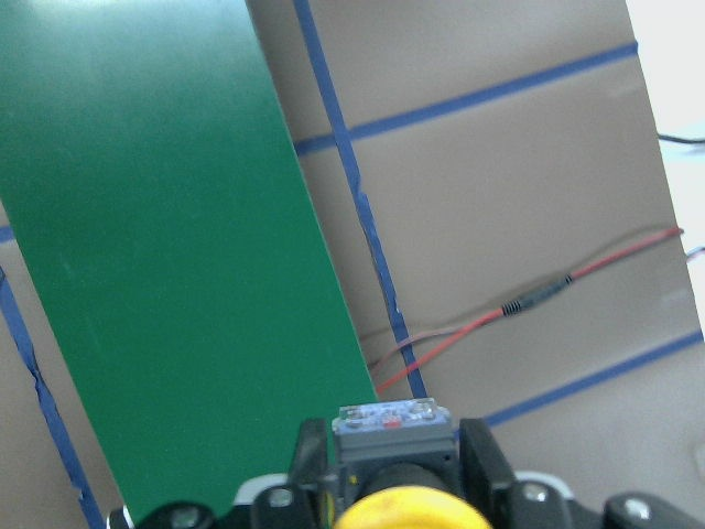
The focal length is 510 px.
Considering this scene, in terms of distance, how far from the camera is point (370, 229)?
36.2cm

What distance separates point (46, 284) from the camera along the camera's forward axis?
26.1 centimetres

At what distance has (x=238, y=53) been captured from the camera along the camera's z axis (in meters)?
0.27

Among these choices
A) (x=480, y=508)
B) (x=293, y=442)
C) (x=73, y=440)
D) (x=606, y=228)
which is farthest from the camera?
(x=606, y=228)

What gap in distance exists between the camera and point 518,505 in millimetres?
107

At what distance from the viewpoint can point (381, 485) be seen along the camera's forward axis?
13.5 centimetres

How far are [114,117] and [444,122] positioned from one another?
0.705 ft

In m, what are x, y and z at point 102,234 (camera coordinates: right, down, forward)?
(-0.130, -0.016, 0.265)

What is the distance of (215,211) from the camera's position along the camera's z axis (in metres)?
0.27

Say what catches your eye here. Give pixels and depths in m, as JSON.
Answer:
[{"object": "yellow button", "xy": [402, 489], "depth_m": 0.122}]

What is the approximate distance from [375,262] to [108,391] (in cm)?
18.5

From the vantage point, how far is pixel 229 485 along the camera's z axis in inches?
11.31

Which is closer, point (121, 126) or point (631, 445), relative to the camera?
point (121, 126)

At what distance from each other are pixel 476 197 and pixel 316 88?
0.14 metres

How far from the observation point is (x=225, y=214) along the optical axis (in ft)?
0.90

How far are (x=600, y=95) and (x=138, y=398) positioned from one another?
0.38 metres

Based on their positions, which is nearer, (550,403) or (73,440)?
(73,440)

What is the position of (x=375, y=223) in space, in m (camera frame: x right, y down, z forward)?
(0.014, -0.029, 0.362)
